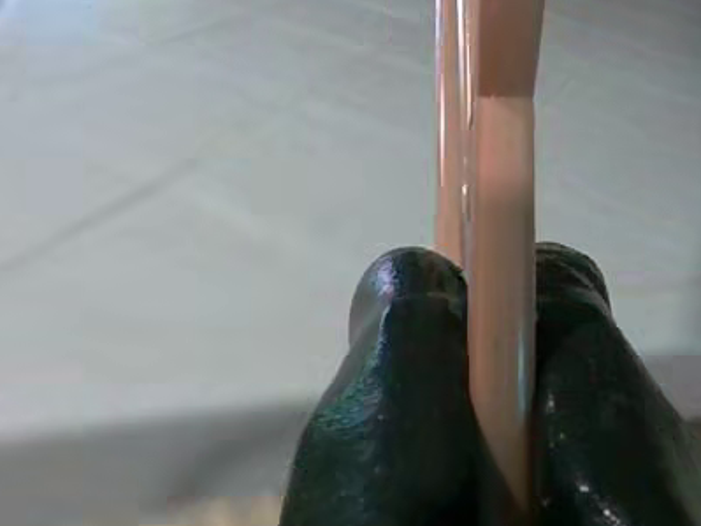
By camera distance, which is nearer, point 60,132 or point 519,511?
point 519,511

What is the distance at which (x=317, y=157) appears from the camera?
0.341m

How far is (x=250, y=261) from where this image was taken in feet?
0.859

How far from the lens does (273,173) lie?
323 millimetres

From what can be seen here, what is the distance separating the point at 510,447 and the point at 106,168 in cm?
28.3

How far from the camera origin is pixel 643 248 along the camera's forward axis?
0.996 ft

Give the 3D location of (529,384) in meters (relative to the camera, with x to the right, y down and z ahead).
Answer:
(0.016, 0.011, 0.064)

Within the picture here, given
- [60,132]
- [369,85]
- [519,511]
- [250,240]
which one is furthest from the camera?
[369,85]

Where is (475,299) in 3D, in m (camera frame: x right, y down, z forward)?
(0.012, 0.003, 0.066)

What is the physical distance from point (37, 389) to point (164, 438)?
0.113 feet

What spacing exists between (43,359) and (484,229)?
0.172 m

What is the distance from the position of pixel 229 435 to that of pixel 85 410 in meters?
0.038

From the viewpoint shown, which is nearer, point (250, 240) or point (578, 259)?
point (578, 259)

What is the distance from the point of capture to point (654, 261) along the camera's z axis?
295 millimetres

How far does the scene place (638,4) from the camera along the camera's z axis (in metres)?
0.755

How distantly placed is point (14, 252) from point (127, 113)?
13.6 centimetres

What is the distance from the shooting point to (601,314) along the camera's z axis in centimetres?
7.2

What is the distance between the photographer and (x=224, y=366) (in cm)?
21.1

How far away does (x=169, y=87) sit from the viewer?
0.404 meters

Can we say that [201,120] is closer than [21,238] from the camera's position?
No

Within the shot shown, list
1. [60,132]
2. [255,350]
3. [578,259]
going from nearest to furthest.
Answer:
[578,259] → [255,350] → [60,132]

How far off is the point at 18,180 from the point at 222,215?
83 millimetres

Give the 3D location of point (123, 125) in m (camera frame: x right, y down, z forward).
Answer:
(-0.108, -0.066, 0.354)
